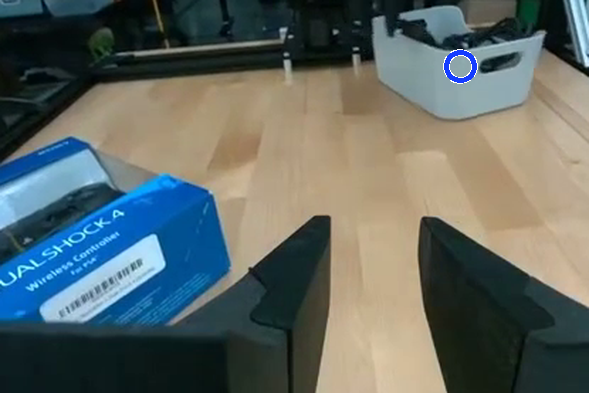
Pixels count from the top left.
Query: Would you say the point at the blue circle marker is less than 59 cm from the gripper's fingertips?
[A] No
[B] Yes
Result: [B]
